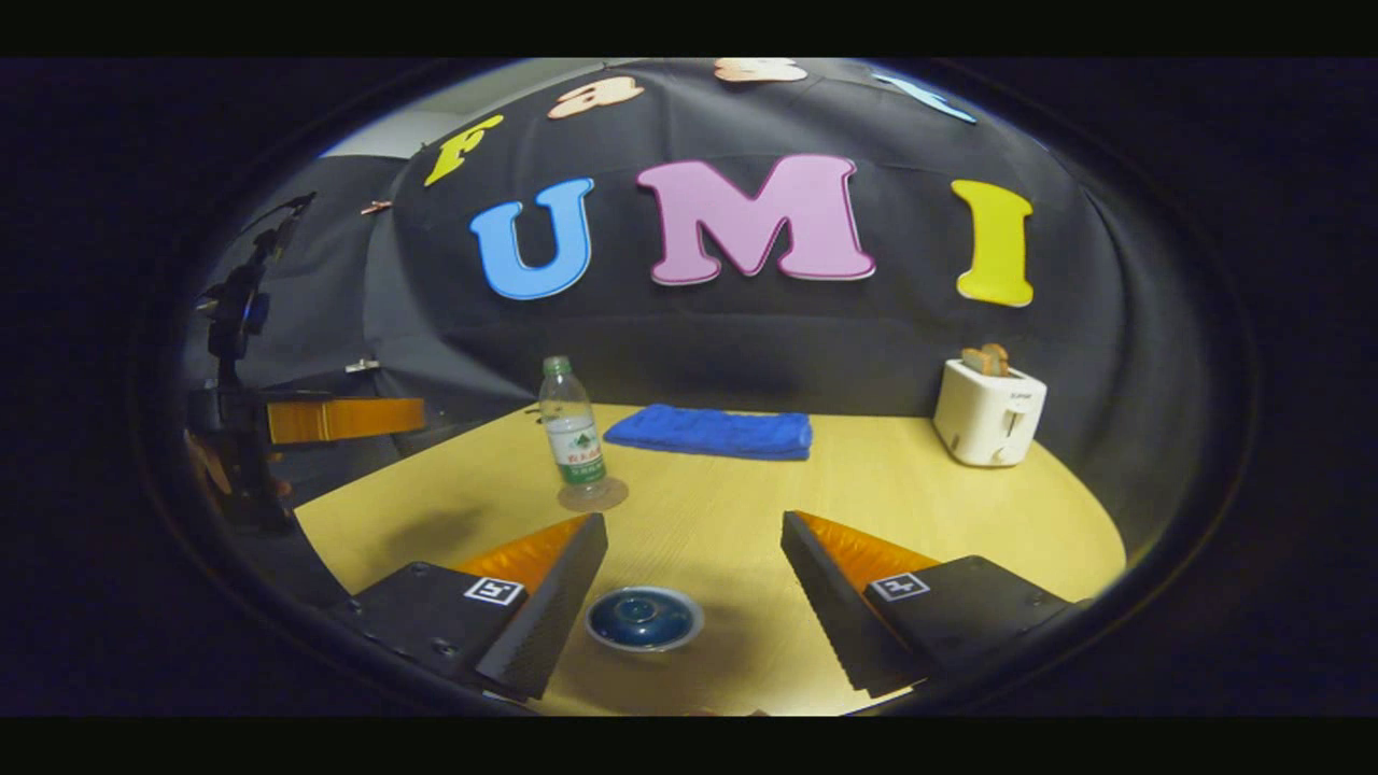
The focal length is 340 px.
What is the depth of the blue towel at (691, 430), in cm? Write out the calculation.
Real size ≈ 36.0 cm
Opposite edges: (613, 425), (811, 438)
Apparent size = sqrt((811 - 613)^2 + (438 - 425)^2) = 198 px
Distance = focal length * real size / apparent size = 340 * 36.0 / 198 = 61.8 cm
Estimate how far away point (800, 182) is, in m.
0.47
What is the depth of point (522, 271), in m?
0.64
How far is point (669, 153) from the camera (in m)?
0.50
